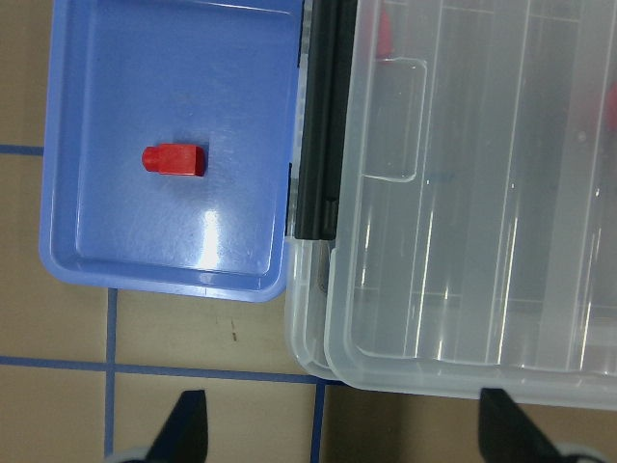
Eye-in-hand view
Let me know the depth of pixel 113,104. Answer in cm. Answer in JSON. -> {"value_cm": 48.3}
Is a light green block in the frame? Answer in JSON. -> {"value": false}
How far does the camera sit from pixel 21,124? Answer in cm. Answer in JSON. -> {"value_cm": 48.5}
